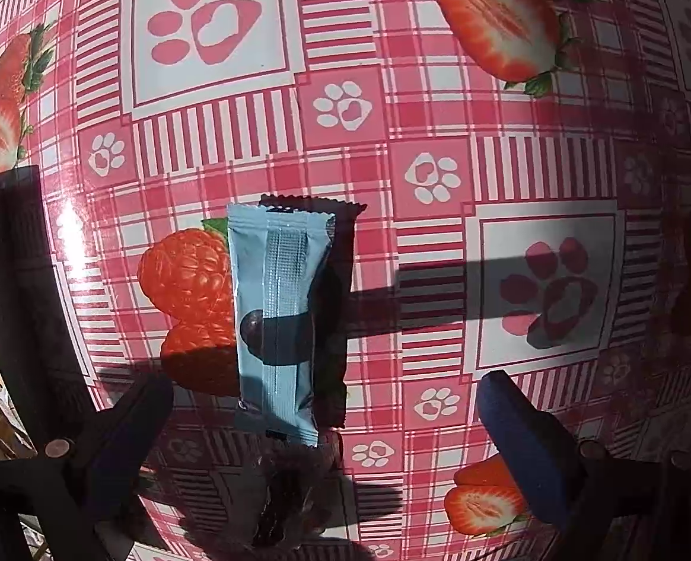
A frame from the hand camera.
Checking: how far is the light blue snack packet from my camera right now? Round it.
About 13 centimeters.

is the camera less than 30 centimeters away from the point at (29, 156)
Yes.

